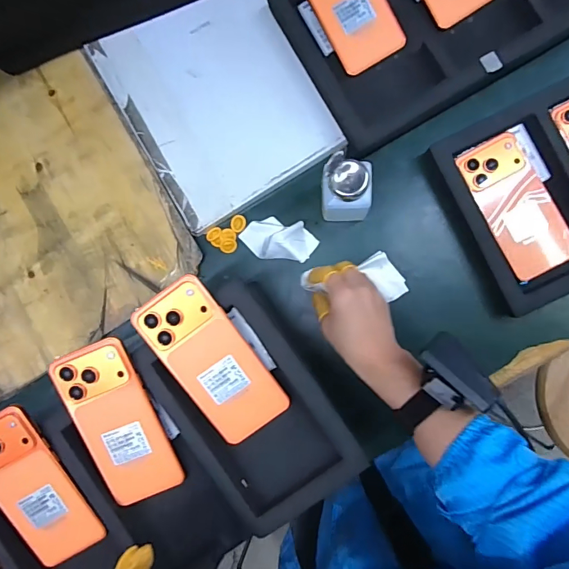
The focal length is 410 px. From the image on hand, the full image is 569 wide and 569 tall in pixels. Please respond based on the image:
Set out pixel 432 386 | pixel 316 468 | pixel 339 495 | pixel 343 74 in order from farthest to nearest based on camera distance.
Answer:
pixel 339 495 → pixel 343 74 → pixel 316 468 → pixel 432 386

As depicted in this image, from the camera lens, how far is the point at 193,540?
42.4cm

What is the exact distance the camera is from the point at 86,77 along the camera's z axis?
574 millimetres

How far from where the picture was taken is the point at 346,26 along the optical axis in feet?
1.60

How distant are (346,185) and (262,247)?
0.15m

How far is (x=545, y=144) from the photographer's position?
1.638ft

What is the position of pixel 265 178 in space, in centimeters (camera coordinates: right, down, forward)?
(-2.4, -13.5, 52.2)

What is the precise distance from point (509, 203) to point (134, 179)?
48.0 centimetres

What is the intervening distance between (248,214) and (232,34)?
23.6 centimetres

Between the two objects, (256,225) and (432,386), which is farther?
(256,225)

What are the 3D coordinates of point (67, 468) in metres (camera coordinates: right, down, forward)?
(-0.225, 0.191, 0.425)

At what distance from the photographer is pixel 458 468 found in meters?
0.34

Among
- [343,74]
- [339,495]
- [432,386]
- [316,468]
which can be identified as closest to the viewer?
[432,386]

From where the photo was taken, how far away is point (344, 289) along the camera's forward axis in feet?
1.39

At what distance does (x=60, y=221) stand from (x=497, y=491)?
59.4cm

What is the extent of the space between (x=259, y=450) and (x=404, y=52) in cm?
48.2

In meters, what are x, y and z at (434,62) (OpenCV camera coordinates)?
(0.172, -0.256, 0.470)

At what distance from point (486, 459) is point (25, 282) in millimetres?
600

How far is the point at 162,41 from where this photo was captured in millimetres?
552

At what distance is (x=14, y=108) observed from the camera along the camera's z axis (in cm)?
60.4

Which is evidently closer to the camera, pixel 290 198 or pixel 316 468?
pixel 316 468

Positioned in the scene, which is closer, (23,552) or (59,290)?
(23,552)

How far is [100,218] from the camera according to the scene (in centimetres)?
55.6
